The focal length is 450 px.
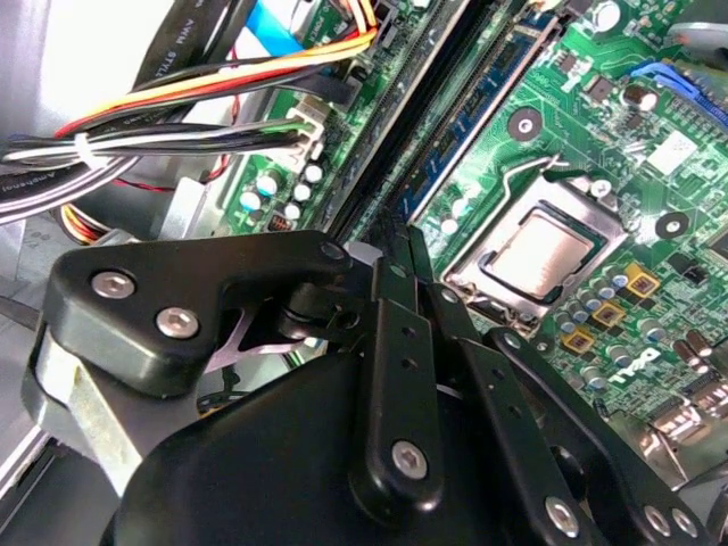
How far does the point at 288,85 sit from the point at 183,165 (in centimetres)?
9.3

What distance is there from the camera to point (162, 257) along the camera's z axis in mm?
85

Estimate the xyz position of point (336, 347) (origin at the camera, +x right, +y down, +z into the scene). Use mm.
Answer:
(-7, 20, 114)

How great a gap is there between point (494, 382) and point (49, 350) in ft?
0.268

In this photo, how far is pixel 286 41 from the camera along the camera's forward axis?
113 millimetres

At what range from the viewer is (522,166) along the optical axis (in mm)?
163

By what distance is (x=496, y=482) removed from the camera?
75mm

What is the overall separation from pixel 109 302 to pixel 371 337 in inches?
1.88

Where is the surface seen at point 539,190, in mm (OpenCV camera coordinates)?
(66, -29, 167)

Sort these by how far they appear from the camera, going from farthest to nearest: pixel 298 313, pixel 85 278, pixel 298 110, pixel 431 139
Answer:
pixel 431 139 → pixel 298 110 → pixel 298 313 → pixel 85 278

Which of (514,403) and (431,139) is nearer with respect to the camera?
(514,403)

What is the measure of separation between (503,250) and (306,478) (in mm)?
139

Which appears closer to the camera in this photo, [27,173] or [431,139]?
[27,173]

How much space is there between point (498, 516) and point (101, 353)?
6.8cm

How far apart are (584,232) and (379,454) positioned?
0.145 metres

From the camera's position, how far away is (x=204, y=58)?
0.358 feet

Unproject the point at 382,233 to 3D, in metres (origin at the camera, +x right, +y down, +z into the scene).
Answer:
(0.007, -0.012, 0.157)

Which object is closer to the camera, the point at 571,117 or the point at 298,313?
the point at 298,313

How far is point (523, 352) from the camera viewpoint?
0.393 feet

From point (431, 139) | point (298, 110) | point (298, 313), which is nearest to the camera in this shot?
point (298, 313)

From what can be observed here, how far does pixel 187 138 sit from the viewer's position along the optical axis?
11.8 centimetres

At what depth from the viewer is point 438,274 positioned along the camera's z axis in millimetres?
194

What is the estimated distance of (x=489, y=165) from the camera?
6.58 inches
